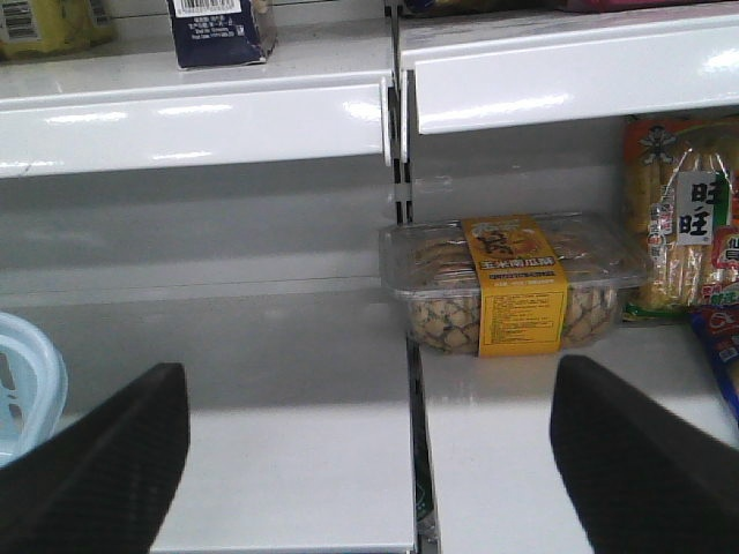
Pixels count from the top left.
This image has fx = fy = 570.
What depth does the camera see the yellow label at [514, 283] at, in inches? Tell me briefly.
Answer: Roughly 19.3 inches from the viewpoint.
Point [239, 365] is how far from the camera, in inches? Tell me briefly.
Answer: 22.5 inches, roughly.
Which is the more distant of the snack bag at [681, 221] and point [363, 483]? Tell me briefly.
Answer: The snack bag at [681, 221] is the more distant one.
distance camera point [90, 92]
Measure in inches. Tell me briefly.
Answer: 9.9 inches.
